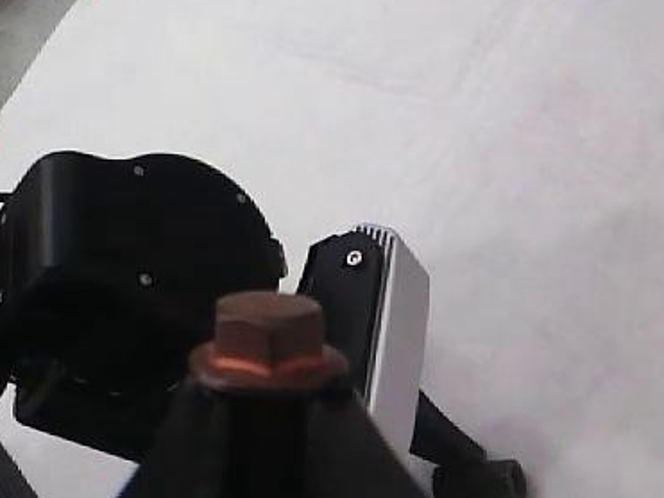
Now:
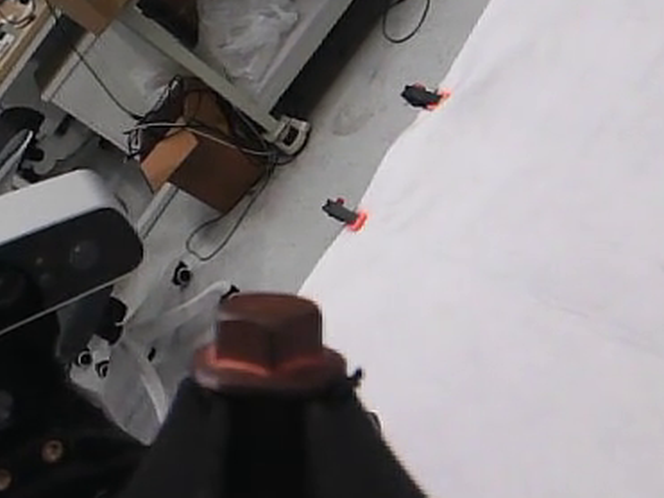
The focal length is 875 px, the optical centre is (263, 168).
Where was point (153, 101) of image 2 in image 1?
out of view
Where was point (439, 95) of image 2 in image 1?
out of view
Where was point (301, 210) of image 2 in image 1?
[53, 2]
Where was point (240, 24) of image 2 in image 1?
out of view
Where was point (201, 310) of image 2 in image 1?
out of view
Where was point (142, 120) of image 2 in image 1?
out of view
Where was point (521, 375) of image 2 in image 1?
[254, 116]
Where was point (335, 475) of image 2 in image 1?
on the gripper
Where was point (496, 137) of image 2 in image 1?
out of view
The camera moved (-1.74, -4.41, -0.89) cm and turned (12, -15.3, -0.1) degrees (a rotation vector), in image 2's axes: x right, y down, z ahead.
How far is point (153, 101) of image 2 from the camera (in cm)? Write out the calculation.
Match in image 1: out of view, so can't triangulate
Depth ≈ 256.3 cm
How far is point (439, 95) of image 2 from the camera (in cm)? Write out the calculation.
Match in image 1: out of view, so can't triangulate
Depth ≈ 76.0 cm
